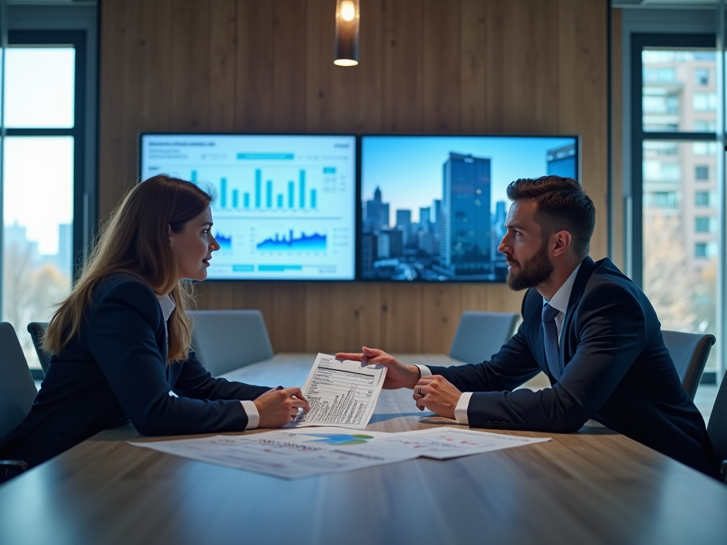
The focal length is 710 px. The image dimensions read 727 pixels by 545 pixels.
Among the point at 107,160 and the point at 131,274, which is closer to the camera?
the point at 131,274

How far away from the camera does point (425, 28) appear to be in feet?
14.3

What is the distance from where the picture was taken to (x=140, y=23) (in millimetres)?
4340

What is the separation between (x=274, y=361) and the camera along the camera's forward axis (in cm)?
313

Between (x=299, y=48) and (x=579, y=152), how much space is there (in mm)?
1809

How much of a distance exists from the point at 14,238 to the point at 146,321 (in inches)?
145

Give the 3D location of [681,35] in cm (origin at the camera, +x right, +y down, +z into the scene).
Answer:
(209, -156, 466)

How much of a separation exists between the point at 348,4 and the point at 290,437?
5.38ft

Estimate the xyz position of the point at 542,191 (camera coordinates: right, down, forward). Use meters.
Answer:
(0.47, -0.21, 1.87)

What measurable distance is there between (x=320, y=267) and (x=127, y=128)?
1.47 meters

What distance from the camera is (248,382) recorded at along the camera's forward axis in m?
2.21

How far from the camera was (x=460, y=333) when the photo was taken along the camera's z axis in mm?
3576

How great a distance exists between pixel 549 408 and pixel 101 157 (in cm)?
368

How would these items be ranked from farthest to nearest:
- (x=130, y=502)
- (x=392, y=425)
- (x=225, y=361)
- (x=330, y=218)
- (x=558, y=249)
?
(x=330, y=218) > (x=225, y=361) > (x=558, y=249) > (x=392, y=425) > (x=130, y=502)

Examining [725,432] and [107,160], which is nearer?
[725,432]

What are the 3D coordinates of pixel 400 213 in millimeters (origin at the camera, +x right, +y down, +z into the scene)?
(218, -353, 4215)

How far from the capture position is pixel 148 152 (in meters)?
4.21

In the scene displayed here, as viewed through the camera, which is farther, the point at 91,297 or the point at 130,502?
the point at 91,297

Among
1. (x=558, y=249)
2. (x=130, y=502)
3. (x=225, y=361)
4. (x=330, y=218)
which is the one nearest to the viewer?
(x=130, y=502)

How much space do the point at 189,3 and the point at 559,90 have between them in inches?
92.2

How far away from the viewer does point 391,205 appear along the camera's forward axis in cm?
421

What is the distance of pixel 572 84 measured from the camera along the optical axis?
4.40 m

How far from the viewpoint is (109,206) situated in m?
4.34
